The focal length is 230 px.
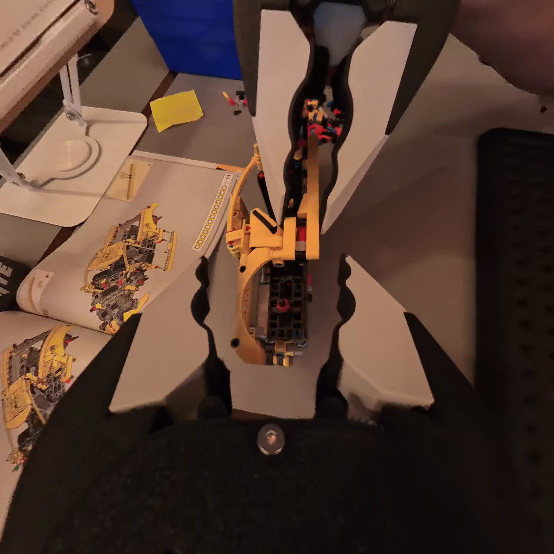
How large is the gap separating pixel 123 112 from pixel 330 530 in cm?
54.7

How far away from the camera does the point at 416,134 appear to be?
1.090ft

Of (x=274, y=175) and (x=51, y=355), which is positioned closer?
(x=274, y=175)

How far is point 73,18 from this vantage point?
0.24 meters

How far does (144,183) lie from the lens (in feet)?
1.10

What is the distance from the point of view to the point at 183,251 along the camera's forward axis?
0.28 meters

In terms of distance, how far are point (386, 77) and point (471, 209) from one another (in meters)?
0.26

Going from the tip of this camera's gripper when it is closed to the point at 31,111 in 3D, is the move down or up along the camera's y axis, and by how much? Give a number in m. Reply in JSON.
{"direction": "up", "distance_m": 1.063}

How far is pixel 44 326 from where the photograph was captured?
24.1 cm

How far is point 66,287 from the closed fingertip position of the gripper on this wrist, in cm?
25.5

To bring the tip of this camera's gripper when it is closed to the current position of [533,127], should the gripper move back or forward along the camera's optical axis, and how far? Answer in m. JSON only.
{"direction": "forward", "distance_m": 0.166}

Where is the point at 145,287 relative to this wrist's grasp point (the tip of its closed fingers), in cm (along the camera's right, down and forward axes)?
(-14.1, 2.6, 9.6)

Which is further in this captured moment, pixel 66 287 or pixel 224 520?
pixel 66 287

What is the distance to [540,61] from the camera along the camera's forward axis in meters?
0.20

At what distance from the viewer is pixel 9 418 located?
0.726 feet

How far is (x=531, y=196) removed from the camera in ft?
0.86

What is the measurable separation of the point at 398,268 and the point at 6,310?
461mm

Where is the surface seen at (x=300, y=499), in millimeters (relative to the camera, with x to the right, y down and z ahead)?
(4, 40, 42)

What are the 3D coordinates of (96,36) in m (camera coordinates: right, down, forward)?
(-1.333, -1.780, 1.720)

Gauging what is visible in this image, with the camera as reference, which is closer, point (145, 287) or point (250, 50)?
point (250, 50)

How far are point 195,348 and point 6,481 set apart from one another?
313mm

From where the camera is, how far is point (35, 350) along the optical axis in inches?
8.83

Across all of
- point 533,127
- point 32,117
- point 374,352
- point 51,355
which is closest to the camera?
point 374,352

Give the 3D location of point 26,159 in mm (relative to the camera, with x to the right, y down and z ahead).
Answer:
(-397, -186, 368)

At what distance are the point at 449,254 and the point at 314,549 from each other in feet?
1.00

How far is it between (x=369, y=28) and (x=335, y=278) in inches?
16.55

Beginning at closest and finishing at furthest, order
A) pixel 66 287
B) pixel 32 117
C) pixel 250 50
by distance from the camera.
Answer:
pixel 250 50, pixel 66 287, pixel 32 117
